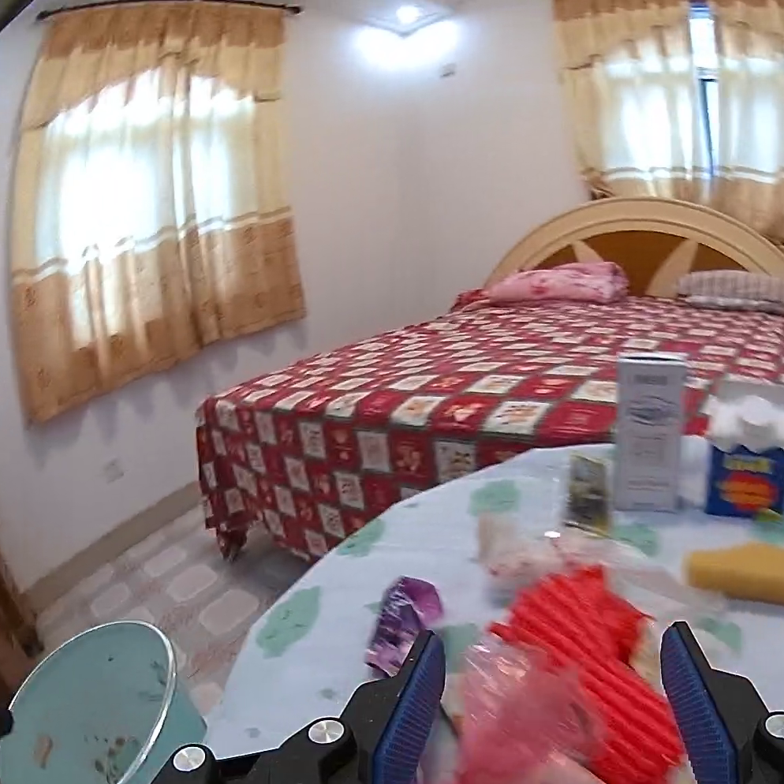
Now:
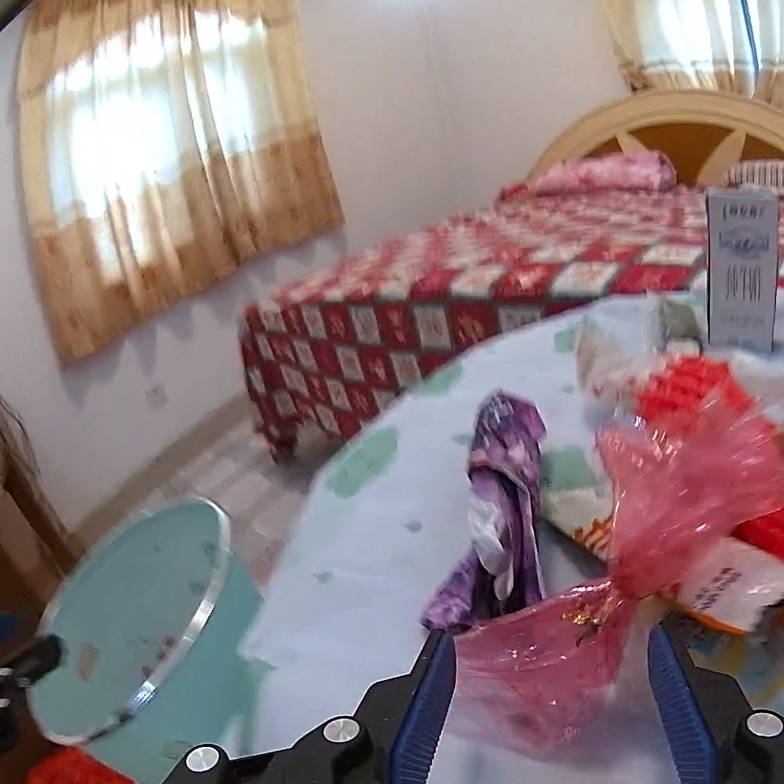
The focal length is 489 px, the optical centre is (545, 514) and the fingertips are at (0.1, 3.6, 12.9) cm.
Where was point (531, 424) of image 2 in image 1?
[428, 610]
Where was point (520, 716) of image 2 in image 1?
out of view
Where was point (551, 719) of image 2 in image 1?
out of view
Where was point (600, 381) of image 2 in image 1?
[497, 563]
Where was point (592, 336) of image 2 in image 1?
[492, 520]
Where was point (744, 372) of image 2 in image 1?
[621, 567]
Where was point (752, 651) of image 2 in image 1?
out of view
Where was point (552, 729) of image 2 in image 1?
out of view
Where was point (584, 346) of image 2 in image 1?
[484, 529]
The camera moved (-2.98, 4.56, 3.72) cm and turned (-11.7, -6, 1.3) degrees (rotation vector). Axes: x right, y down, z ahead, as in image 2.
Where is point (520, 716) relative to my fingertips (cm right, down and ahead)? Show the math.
Match in image 1: out of view, so can't triangulate
Depth by eye ≈ 13.9 cm
Right of the camera ≈ -0.8 cm
Down from the camera ≈ 6.1 cm
Offset = (right, down, depth) - fingertips = (-0.8, 6.1, 13.9) - (0.1, 3.6, 12.9) = (-0.9, 2.5, 1.0) cm
Would the fingertips close on that exact spot? no
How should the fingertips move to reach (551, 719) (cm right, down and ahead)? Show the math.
Match in image 1: out of view, so can't triangulate
Depth by eye ≈ 13.6 cm
Right of the camera ≈ 0.2 cm
Down from the camera ≈ 6.1 cm
Offset = (right, down, depth) - fingertips = (0.2, 6.1, 13.6) - (0.1, 3.6, 12.9) = (0.1, 2.5, 0.7) cm
Would the fingertips close on that exact spot? no
